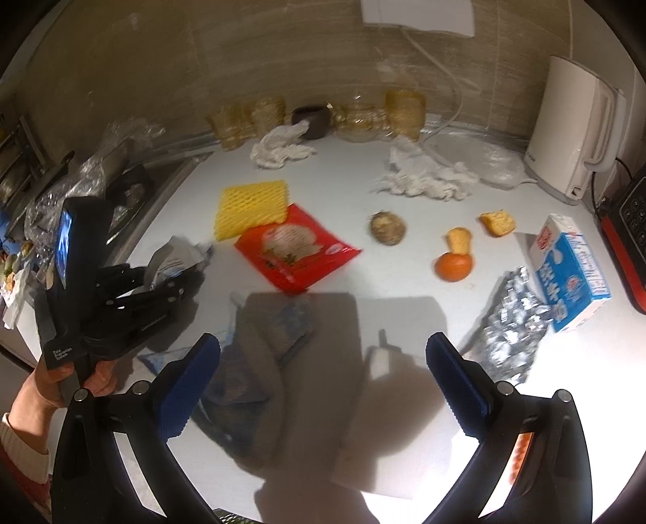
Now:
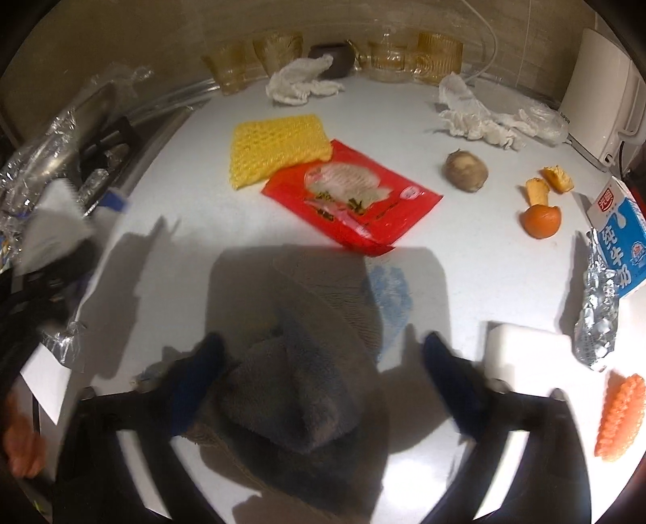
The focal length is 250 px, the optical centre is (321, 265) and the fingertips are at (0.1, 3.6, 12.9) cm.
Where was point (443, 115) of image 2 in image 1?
[381, 178]
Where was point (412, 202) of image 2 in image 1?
[333, 256]
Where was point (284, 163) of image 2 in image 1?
[251, 224]
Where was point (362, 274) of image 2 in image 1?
[281, 306]
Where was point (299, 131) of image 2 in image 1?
[267, 197]
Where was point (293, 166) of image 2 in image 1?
[258, 226]
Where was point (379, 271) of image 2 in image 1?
[292, 305]
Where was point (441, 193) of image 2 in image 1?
[360, 248]
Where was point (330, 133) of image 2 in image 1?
[292, 197]
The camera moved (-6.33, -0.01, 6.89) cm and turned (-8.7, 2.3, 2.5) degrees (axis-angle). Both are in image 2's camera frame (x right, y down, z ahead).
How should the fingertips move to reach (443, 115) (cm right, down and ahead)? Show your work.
Match in image 1: (381, 178)
Lens distortion: too large to triangulate
Estimated depth ≈ 19.0 cm
Right of the camera ≈ 11.9 cm
Down from the camera ≈ -14.8 cm
From the fingertips = (right, down, depth) − fingertips = (11.9, -14.8, 19.0) − (0.1, 3.6, 12.9) = (11.8, -18.4, 6.1) cm
If I closed now, would that point be between the fingertips? no
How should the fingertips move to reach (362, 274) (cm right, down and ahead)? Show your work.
Match in image 1: (281, 306)
Lens distortion: small
With the camera's turn undone = (281, 306) rotated by (8.7, -2.3, -2.5) degrees = (272, 270)
Disparity in x = 272 − 362 = -90 px
Pixels from centre = 272 − 321 = -49 px
Depth = (focal length × move right − pixels from centre × move ahead) / disparity = (250 × (-6.33) − (-49) × 6.89) / (-90) = (-1582.5 − (-337.61)) / (-90) = -1244.89 / (-90) = 13.8 cm
Right of the camera = (x − centre x) × depth / focal length = (362 − 321) × 13.8 / 250 = 2.3 cm
Down from the camera = (y − centre y) × depth / focal length = (274 − 265) × 13.8 / 250 = 0.5 cm
From the fingertips = (right, down, depth) − fingertips = (2.3, 0.5, 13.8) − (0.1, 3.6, 12.9) = (2.2, -3.1, 0.9) cm
If I closed now, would that point be between the fingertips? no
